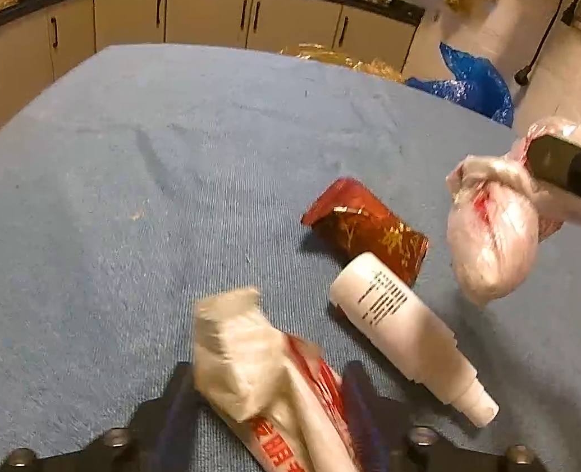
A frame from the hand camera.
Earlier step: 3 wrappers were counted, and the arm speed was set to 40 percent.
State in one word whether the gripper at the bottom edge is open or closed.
Open
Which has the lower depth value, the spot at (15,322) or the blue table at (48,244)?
Pretty sure it's the spot at (15,322).
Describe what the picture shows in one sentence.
A gripper reaches over a blue table holding crumpled wrappers, a small white bottle and plastic bags, with cabinets in the background.
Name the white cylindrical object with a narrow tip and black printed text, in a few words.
a small plastic bottle
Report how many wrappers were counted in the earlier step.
3 wrappers
